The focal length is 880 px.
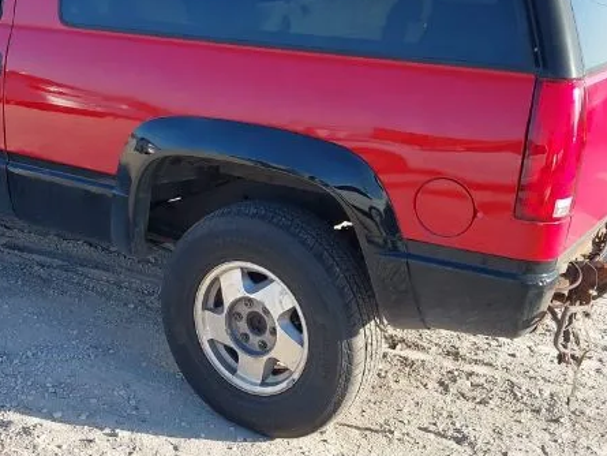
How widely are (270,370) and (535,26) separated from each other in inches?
58.2

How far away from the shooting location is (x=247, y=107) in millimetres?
2883

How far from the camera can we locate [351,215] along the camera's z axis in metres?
2.82

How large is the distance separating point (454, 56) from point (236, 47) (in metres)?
0.75

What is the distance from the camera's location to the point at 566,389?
364 cm

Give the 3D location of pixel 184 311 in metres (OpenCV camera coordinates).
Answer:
(-0.44, 0.31, 3.23)

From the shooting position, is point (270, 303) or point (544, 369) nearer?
point (270, 303)

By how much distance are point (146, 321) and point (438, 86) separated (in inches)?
76.9

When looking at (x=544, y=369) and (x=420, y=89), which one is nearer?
(x=420, y=89)

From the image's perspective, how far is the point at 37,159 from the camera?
136 inches

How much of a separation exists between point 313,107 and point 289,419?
3.63 ft

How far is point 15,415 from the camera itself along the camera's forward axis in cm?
319

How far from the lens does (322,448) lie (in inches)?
125

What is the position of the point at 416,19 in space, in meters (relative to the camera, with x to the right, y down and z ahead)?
(0.34, -0.63, 2.66)

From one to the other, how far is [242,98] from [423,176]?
66cm

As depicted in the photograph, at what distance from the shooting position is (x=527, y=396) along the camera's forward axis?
3578 mm

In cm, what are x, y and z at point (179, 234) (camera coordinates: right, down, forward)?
(-51, 3, 360)

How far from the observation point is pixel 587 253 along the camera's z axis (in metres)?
3.26

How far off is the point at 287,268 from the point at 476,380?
1147 mm

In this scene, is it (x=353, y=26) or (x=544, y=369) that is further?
(x=544, y=369)

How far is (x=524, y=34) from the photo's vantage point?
2510 millimetres
